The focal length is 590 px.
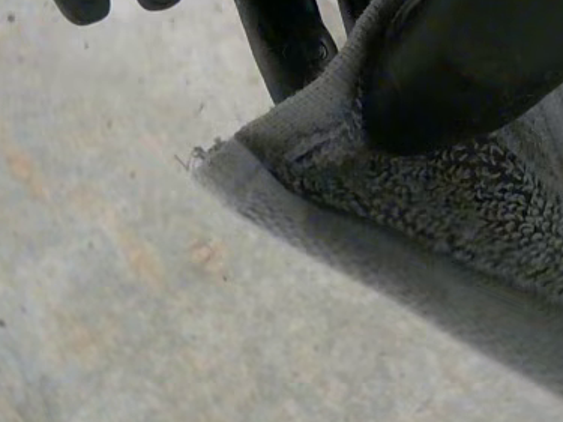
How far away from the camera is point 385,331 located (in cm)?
63.3

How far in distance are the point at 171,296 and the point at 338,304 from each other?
0.568 feet

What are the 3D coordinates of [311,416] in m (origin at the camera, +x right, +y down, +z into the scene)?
(0.032, 0.209, 0.613)

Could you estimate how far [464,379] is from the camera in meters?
0.63

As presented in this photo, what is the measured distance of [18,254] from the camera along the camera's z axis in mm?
616

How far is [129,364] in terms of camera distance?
60.8 centimetres

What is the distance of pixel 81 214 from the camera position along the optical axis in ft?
2.06

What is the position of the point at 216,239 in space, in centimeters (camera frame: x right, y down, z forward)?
(-6.7, 2.9, 63.4)

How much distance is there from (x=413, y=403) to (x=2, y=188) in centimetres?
48.0

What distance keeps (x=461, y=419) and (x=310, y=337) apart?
0.604 feet

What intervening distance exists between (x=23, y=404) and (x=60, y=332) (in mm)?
72

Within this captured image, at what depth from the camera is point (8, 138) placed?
63.3 centimetres

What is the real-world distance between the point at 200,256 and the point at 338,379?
0.19 m

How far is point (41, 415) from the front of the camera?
23.43 inches

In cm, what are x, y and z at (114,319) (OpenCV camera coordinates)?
(-16.5, 10.7, 61.3)

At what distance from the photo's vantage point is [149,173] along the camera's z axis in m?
0.64

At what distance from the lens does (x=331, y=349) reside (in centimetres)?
62.5

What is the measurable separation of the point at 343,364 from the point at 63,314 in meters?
0.29
